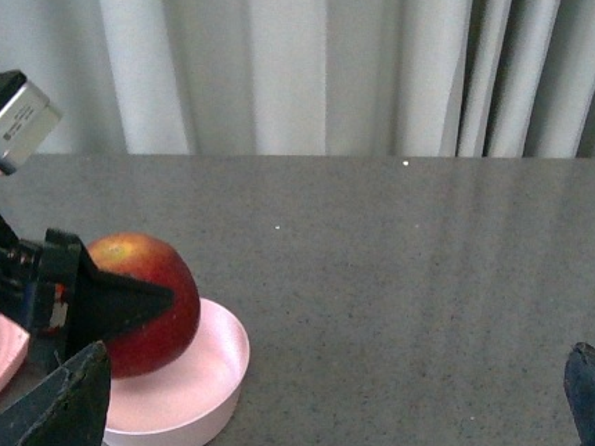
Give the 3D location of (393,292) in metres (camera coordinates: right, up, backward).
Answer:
(0.085, -0.062, -0.486)

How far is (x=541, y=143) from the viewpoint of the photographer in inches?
27.92

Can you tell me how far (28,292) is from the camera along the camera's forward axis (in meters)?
0.26

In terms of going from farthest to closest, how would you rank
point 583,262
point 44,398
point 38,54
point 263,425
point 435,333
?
point 38,54, point 583,262, point 435,333, point 263,425, point 44,398

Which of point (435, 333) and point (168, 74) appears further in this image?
point (168, 74)

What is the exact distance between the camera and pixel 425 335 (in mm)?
440

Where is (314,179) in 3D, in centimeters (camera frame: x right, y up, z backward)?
(2.1, 5.3, -67.3)

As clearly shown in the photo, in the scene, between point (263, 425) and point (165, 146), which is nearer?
point (263, 425)

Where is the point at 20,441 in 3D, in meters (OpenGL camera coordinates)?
(-0.037, -0.029, -0.072)

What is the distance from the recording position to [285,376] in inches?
15.88

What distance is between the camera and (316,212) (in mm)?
606

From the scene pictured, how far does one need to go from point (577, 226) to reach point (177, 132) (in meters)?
0.49

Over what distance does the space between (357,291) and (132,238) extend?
22.1cm

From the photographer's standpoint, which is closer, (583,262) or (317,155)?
(583,262)

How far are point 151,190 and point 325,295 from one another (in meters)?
0.28

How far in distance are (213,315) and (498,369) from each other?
0.22m

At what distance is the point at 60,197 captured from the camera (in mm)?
628

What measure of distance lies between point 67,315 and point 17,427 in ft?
0.71

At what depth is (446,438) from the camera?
14.16 inches

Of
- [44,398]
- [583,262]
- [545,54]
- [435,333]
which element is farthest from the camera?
[545,54]

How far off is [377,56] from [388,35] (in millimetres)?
27

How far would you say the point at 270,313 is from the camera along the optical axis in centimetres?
46.3

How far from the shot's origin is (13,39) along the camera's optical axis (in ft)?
2.13
